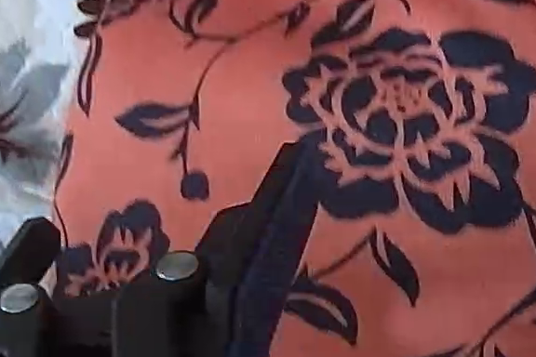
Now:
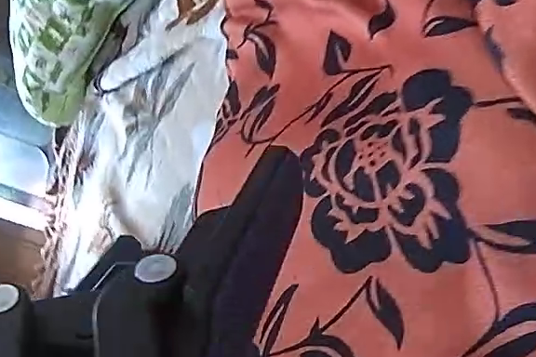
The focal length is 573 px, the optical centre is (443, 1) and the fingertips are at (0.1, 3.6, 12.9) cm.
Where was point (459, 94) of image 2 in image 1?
[524, 70]
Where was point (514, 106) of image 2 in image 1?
out of view
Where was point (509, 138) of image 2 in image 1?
out of view
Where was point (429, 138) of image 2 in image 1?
[484, 103]
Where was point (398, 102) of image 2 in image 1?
[433, 51]
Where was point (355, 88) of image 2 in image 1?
[345, 9]
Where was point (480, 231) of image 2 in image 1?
out of view
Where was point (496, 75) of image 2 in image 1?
out of view
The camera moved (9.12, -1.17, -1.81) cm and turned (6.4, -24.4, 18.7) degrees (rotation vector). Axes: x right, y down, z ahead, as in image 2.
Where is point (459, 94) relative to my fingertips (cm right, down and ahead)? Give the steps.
Match in image 1: (524, 70)
Lens distortion: small
Without the rotation = (524, 70) rotated by (-6.4, 24.4, -18.7) degrees = (843, 73)
Disparity in x = 843 − 459 = 384 px
Pixels from centre = 843 − 443 = 400 px
Depth = (focal length × move right − pixels from centre × move ahead) / disparity = (573 × 9.12 − 400 × (-1.81)) / 384 = (5225.76 − (-724)) / 384 = 5949.76 / 384 = 15.5 cm
Right of the camera = (x − centre x) × depth / focal length = (459 − 443) × 15.5 / 573 = 0.4 cm
Down from the camera = (y − centre y) × depth / focal length = (94 − 1) × 15.5 / 573 = 2.5 cm
From the fingertips = (right, down, depth) − fingertips = (0.4, 2.5, 15.5) − (0.1, 3.6, 12.9) = (0.3, -1.1, 2.6) cm
Would closing now pinch that exact spot? no
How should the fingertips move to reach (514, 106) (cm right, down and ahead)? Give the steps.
Match in image 1: out of view, so can't triangulate
Estimated depth ≈ 14.4 cm
Right of the camera = (x − centre x) × depth / focal length = (514 − 443) × 14.4 / 573 = 1.8 cm
Down from the camera = (y − centre y) × depth / focal length = (106 − 1) × 14.4 / 573 = 2.6 cm
From the fingertips = (right, down, depth) − fingertips = (1.8, 2.6, 14.4) − (0.1, 3.6, 12.9) = (1.7, -1.0, 1.5) cm
Would closing now pinch that exact spot? no
